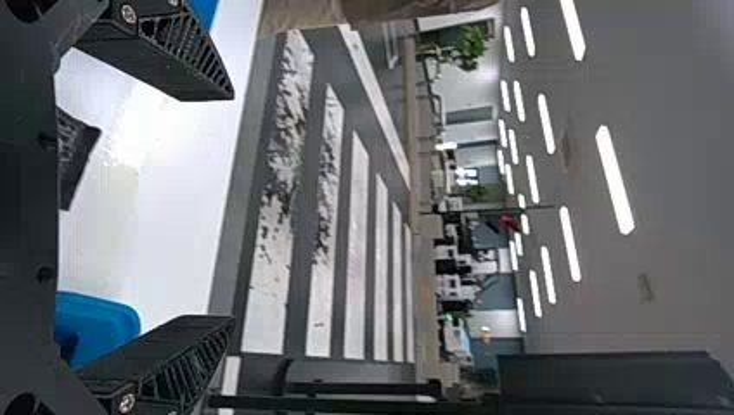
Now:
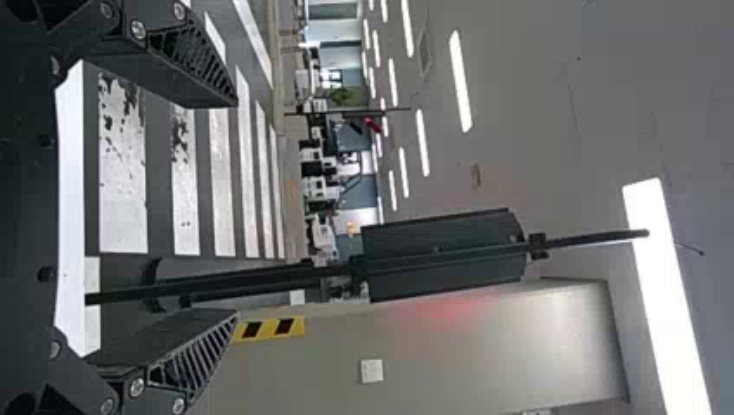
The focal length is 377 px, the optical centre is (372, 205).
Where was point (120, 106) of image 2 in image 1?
[275, 216]
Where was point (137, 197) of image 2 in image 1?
[279, 299]
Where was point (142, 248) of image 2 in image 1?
[278, 349]
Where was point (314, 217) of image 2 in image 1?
[446, 317]
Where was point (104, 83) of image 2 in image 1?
[266, 198]
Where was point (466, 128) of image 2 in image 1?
[626, 230]
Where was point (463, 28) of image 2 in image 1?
[613, 123]
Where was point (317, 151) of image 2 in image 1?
[452, 248]
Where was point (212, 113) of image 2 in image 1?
[352, 217]
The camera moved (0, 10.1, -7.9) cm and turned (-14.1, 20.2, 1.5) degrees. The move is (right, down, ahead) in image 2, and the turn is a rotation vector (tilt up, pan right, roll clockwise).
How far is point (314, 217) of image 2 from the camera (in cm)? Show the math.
Match in image 1: (446, 317)
Lens distortion: small
With the camera's turn undone = (446, 317) rotated by (14.1, -20.2, -1.5) degrees = (312, 220)
Shift in y = 220 - 217 = 3 px, too small to triangulate
Depth by eye ≈ 956.6 cm
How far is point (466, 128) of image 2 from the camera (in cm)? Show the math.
Match in image 1: (626, 230)
Lens distortion: small
With the camera's turn undone = (626, 230) rotated by (14.1, -20.2, -1.5) degrees = (466, 135)
Shift in y = 135 - 128 = 7 px, too small to triangulate
Depth by eye ≈ 467.3 cm
